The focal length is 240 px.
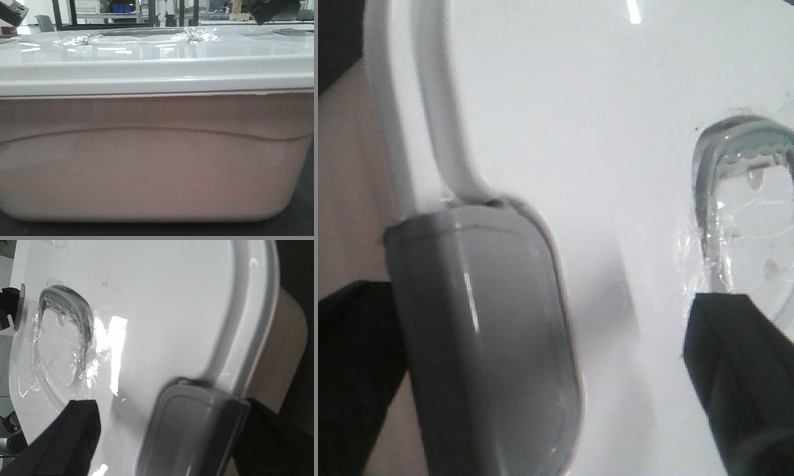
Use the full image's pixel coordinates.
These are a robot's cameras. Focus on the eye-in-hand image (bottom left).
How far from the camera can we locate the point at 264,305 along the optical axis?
8.2 centimetres

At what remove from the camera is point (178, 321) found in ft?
0.330

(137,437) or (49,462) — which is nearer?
(49,462)

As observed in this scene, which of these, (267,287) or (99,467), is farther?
(99,467)

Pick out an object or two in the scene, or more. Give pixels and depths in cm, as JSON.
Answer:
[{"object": "matching grey clasp", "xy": [195, 432], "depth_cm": 8.8}]

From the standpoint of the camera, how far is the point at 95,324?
0.505 ft

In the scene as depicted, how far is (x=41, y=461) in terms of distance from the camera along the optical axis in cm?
7.2

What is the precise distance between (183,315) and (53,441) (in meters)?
0.066

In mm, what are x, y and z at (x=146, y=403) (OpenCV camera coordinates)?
(-5, 25, 112)

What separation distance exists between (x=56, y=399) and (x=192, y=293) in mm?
154

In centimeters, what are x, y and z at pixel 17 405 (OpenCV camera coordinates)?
(-15.5, 6.1, 27.2)

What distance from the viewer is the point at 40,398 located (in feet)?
0.730

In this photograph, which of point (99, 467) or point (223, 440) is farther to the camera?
point (99, 467)

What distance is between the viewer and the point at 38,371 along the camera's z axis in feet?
0.763

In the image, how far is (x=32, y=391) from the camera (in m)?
0.239

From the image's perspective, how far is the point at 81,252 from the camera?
0.579 feet

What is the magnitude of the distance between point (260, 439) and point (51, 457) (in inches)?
2.73

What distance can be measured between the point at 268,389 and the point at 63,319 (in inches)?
6.09
